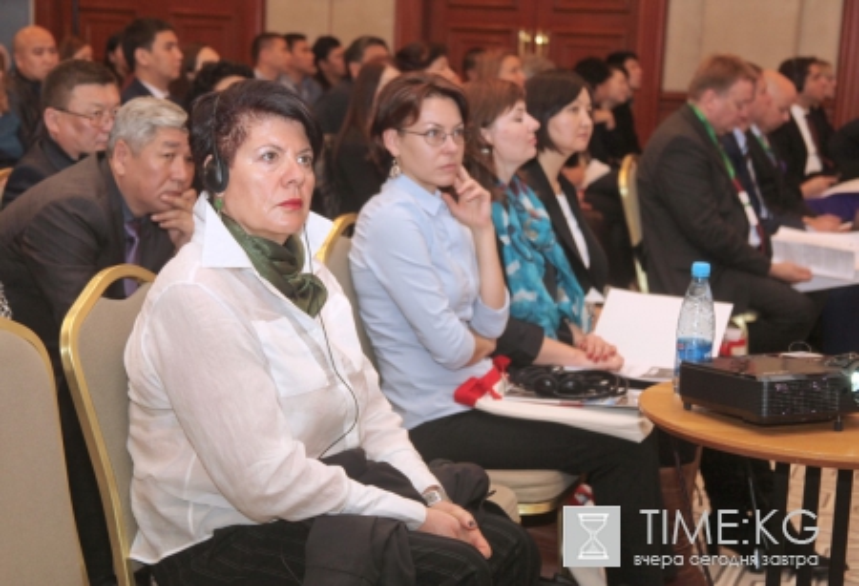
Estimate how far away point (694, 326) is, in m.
2.516
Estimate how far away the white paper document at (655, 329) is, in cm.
303.3
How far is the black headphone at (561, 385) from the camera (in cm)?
253.3
